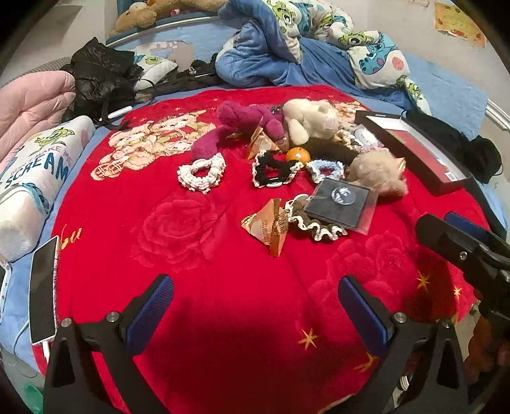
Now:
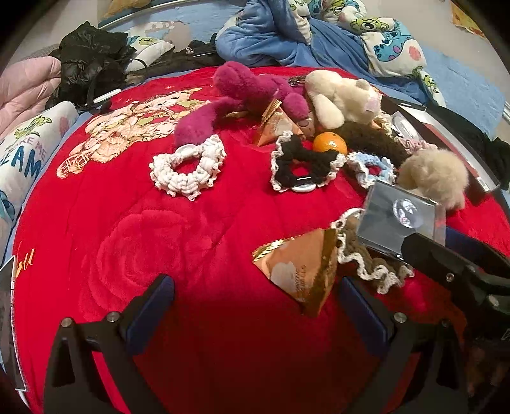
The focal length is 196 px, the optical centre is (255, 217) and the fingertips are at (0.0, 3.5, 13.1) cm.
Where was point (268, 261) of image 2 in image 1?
[249, 224]
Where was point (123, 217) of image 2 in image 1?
[159, 204]
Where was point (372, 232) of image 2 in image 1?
[318, 208]
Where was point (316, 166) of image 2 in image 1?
[281, 171]
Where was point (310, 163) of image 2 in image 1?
[278, 169]
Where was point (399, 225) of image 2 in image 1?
[335, 203]
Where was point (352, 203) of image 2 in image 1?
[307, 193]
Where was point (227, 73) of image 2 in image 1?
[225, 110]
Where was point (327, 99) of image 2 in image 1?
[297, 122]
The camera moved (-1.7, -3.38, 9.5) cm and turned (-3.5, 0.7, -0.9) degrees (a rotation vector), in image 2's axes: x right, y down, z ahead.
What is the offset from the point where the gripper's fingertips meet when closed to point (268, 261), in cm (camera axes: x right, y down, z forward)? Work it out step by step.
Same point in image 1: (249, 224)
Lens distortion: small
Corrected for the turn = (249, 224) rotated by (3.5, -0.7, 0.9) degrees = (247, 212)
Disparity in y = 212 - 261 = -49 px
Pixels from centre = 212 - 217 = -5 px
Depth = (focal length · move down - pixels from centre · move ahead) / disparity = (196 · (-3.38) - (-5) · 9.5) / (-49) = (-662.48 - (-47.5)) / (-49) = -614.98 / (-49) = 12.6 cm
Right of the camera = (x - centre x) · depth / focal length = (268 - 255) · 12.6 / 196 = 0.8 cm
Down from the camera = (y - centre y) · depth / focal length = (261 - 217) · 12.6 / 196 = 2.8 cm
From the fingertips = (right, down, depth) - fingertips = (0.8, 2.8, 12.6) - (0.0, 3.5, 13.1) = (0.8, -0.7, -0.5) cm
Between the fingers? yes
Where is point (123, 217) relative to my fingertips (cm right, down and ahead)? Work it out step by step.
Same point in image 1: (159, 204)
Lens distortion: too large to triangulate
Depth by eye ≈ 13.8 cm
Right of the camera ≈ -11.1 cm
Down from the camera ≈ -0.1 cm
From the fingertips = (right, down, depth) - fingertips = (-11.1, -0.1, 13.8) - (0.0, 3.5, 13.1) = (-11.1, -3.6, 0.7) cm
Between the fingers? no
